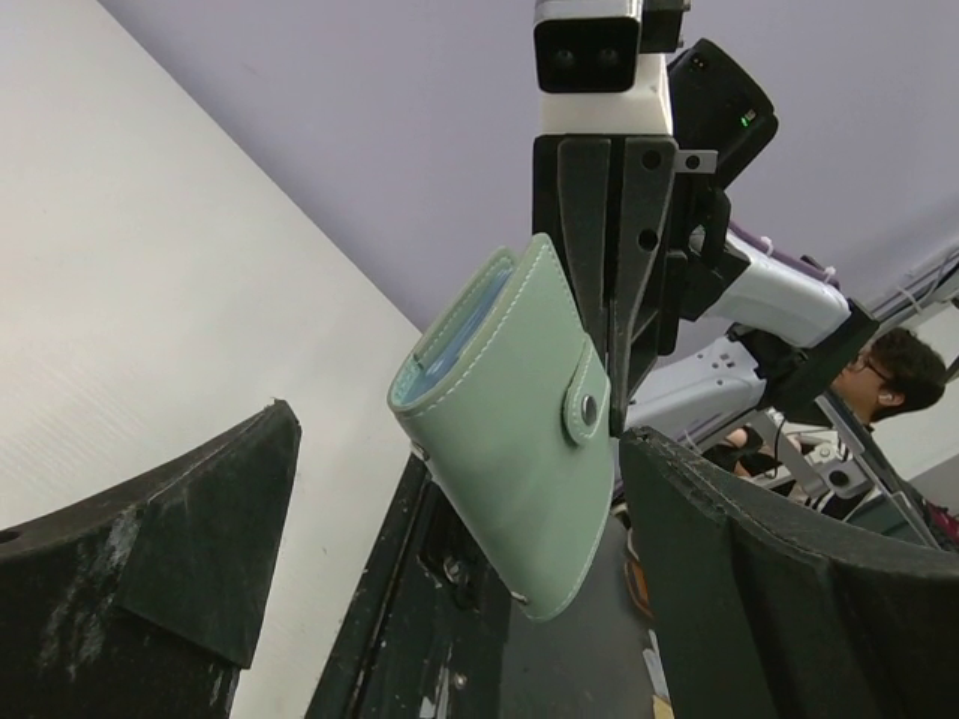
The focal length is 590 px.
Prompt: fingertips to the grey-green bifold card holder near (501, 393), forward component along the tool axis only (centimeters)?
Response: 1.4cm

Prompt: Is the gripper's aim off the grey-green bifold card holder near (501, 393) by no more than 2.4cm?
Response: Yes

